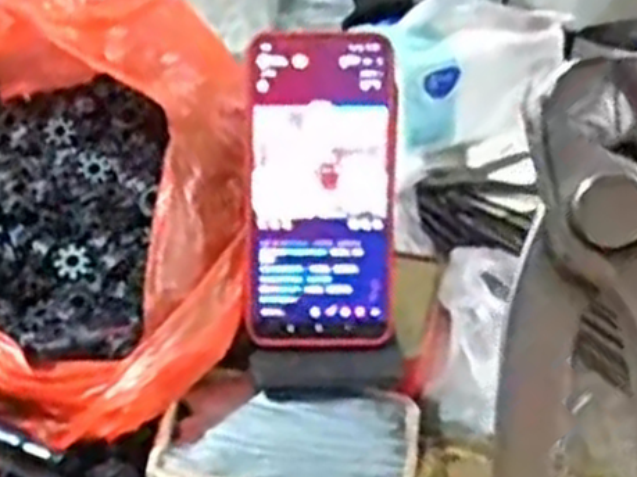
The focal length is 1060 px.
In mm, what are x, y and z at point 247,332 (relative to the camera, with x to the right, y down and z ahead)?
(-38, 50, 561)

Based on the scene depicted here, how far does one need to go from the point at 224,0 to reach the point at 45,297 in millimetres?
308

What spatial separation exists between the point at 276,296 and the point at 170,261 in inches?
2.50

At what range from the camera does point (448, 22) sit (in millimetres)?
786

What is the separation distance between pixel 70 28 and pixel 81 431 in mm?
216

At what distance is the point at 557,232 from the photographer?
182 millimetres

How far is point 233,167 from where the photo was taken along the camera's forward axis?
0.575 meters

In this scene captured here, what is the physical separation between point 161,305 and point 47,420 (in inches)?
3.18

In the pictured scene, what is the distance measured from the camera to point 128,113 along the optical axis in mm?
652

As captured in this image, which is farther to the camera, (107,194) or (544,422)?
(107,194)

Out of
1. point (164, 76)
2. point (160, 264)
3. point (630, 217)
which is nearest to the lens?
point (630, 217)

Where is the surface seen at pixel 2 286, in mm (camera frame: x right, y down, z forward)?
(-167, 25, 551)

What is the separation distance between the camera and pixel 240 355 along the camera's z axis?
0.563 m

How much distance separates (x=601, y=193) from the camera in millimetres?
178

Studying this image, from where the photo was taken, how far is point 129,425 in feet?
1.679

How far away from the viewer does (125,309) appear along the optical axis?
1.791 ft

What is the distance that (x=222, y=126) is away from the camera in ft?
1.914

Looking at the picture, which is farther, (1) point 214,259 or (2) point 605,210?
(1) point 214,259

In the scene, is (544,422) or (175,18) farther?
(175,18)

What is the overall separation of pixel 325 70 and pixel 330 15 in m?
0.287

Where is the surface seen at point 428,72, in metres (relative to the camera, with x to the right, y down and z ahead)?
(0.079, -0.121, 0.780)

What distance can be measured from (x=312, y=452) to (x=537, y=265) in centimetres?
36.9

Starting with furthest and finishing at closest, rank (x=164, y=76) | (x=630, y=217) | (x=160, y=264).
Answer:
(x=164, y=76) > (x=160, y=264) > (x=630, y=217)
